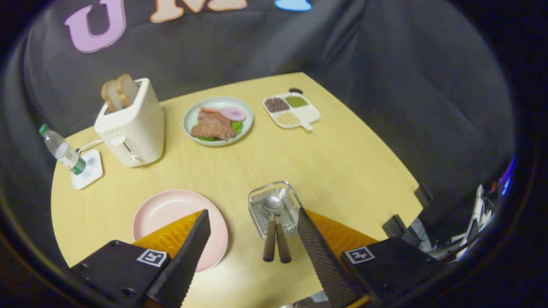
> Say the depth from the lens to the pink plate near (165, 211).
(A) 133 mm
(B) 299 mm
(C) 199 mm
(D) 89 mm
B
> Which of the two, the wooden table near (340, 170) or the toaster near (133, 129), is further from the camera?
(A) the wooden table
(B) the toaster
A
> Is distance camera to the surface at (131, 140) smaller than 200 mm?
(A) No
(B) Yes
A
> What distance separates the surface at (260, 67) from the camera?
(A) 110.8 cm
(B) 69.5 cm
B
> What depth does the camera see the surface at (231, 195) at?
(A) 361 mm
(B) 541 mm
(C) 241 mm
A
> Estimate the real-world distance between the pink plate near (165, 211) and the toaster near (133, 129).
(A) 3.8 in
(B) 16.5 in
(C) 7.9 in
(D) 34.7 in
C
